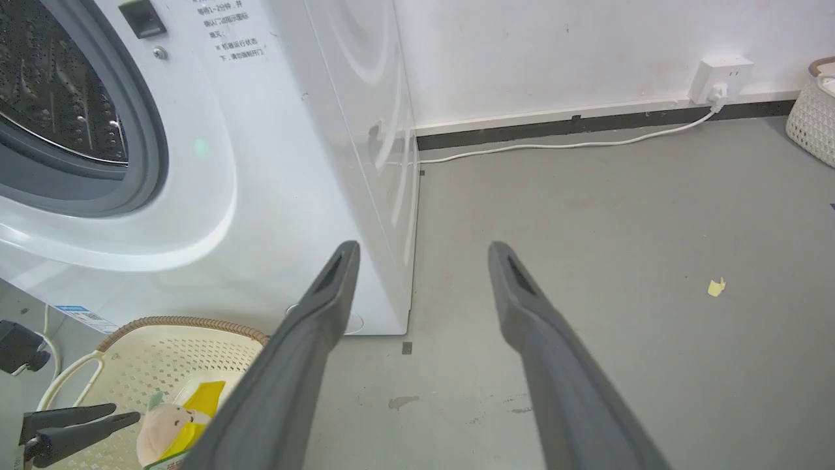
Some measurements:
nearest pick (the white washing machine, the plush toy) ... the white washing machine
